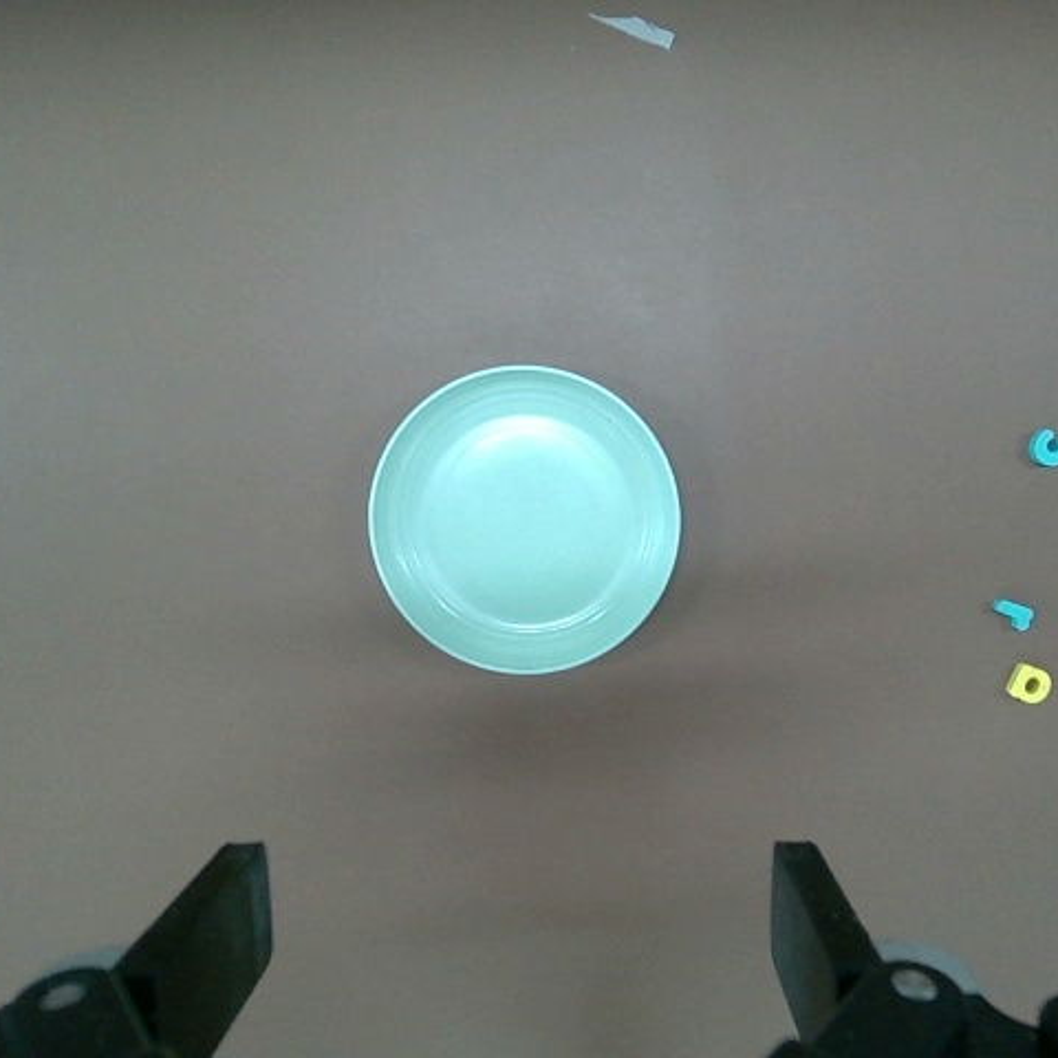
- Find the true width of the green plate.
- Around 19.8 centimeters.
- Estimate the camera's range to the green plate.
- Around 55.9 centimeters.
